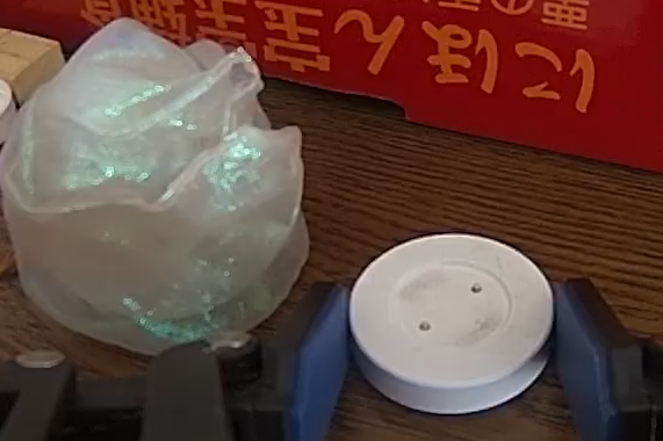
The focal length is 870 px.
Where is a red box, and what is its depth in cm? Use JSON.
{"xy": [451, 16], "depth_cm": 20.0}
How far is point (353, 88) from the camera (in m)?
0.225
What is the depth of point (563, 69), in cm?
19.9
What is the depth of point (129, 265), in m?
0.145
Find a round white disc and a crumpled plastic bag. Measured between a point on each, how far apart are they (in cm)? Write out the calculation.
Round white disc: pixel (451, 318), depth ≈ 14.0 cm
Crumpled plastic bag: pixel (156, 192), depth ≈ 13.9 cm
Difference in the image plane ≈ 5.4 cm
Depth difference = 14.0 - 13.9 = 0.1 cm
Total distance = √(difference in the image plane² + depth difference²) = √(5.4² + 0.1²) = 5.4 cm
